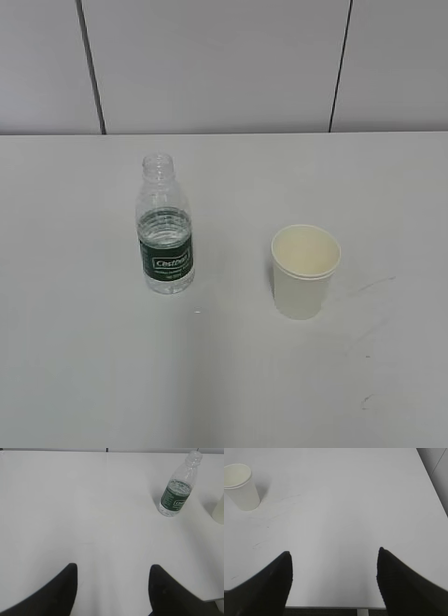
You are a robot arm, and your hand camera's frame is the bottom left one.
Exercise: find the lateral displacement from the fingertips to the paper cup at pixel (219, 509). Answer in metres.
right by 0.278 metres
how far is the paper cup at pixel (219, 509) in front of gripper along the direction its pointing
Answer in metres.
approx. 0.342 metres
